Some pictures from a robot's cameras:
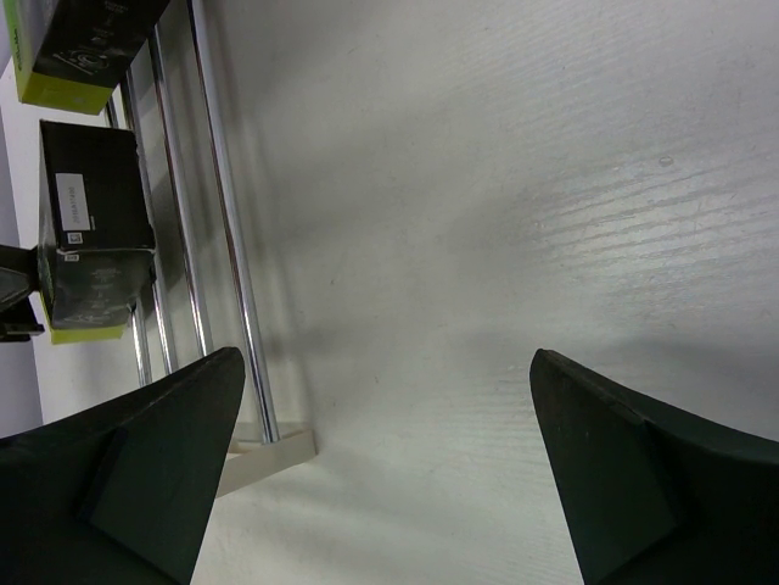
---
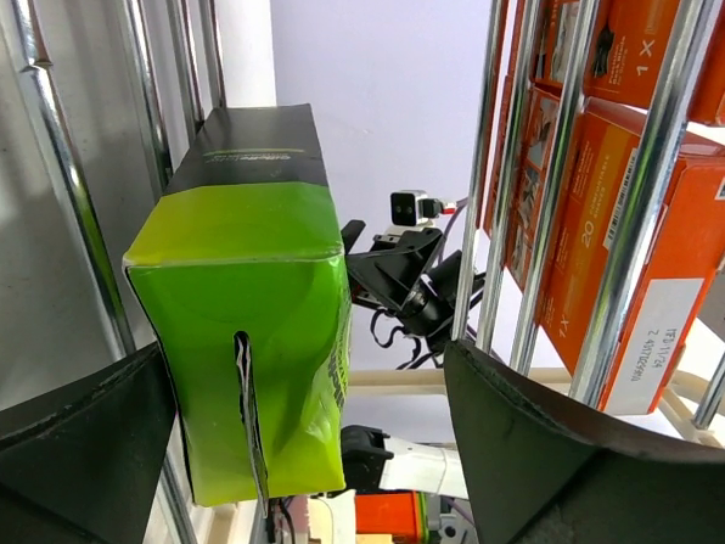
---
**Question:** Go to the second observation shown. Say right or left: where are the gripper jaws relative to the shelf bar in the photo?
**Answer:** left

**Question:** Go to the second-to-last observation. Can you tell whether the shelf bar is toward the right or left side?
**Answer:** left

